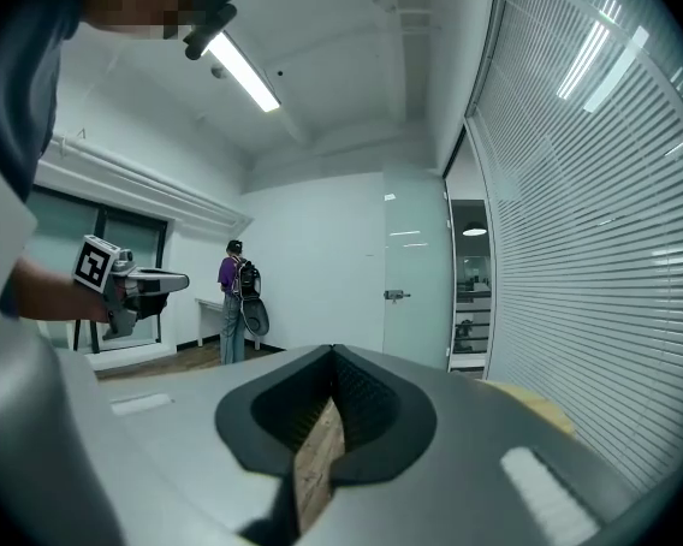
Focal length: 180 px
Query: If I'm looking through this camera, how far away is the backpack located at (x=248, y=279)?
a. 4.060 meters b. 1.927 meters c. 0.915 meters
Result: b
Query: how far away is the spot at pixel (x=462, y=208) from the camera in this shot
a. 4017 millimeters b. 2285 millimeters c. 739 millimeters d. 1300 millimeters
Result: b
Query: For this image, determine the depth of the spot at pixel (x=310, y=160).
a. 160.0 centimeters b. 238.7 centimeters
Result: b
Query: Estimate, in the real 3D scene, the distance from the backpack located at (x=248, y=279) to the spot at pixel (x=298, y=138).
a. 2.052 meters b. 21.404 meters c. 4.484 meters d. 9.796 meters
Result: a
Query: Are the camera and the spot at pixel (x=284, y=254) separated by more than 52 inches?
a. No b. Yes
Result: b
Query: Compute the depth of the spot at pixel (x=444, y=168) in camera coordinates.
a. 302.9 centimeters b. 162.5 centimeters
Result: b
